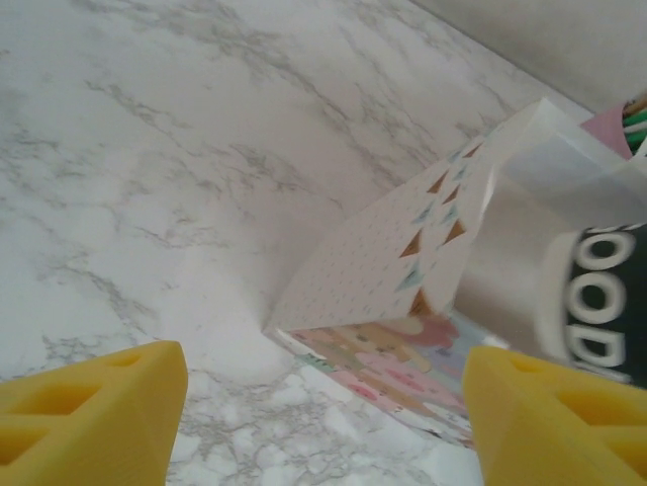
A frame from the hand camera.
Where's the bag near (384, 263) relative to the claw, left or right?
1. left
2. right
2.

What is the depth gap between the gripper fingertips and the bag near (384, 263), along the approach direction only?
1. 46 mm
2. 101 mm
2.

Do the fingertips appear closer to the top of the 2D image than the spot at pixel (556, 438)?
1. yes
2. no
1.

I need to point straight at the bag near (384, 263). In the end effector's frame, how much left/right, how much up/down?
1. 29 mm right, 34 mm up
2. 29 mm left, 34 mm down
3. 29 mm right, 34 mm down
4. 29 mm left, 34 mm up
3.

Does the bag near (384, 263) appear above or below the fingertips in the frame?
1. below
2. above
2.

